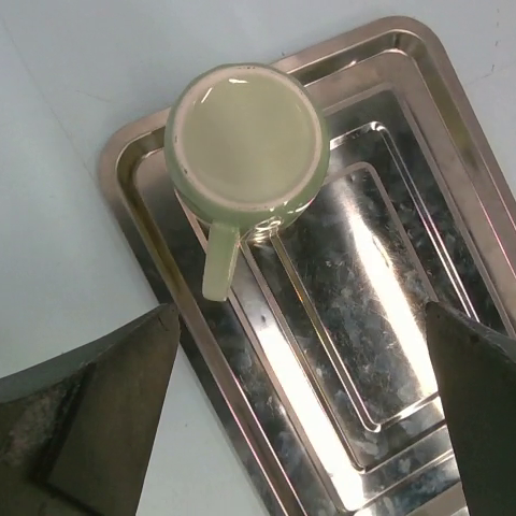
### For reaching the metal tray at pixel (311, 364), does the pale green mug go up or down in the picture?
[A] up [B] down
B

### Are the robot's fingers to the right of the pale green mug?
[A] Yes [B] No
A

